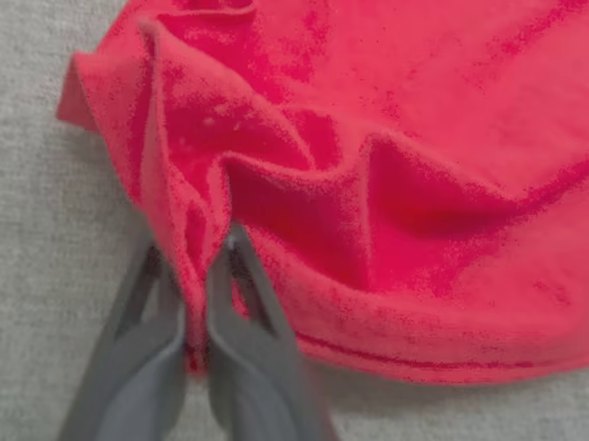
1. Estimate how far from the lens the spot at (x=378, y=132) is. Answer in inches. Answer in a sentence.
From the lens, the spot at (x=378, y=132) is about 5.5 in away.
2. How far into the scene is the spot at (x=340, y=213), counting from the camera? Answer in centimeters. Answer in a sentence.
The spot at (x=340, y=213) has a depth from the camera of 13.0 cm.
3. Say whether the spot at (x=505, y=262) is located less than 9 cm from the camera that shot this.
No
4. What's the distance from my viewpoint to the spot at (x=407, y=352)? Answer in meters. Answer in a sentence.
Measured from the camera, the spot at (x=407, y=352) is 0.136 m away.
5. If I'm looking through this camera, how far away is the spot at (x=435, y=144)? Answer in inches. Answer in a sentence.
From the viewpoint of this photo, the spot at (x=435, y=144) is 6.9 in away.
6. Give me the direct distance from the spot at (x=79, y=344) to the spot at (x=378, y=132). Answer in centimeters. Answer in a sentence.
Taking depth into account, the spot at (x=79, y=344) and the spot at (x=378, y=132) are 7.4 cm apart.
